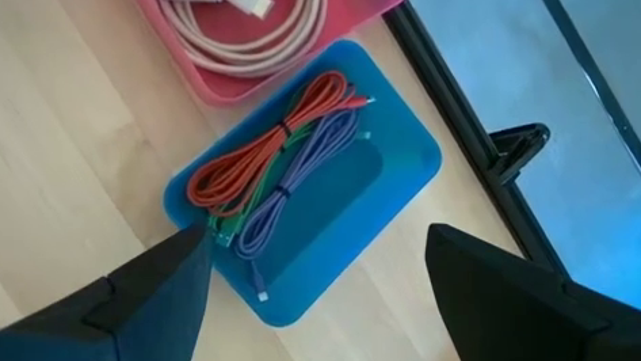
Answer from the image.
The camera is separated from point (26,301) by 29.8 cm.
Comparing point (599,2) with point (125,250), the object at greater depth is point (599,2).
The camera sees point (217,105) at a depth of 33.4 cm.
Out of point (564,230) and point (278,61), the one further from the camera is point (564,230).
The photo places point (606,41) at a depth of 177.2 cm.
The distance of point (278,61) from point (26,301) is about 25.9 cm.
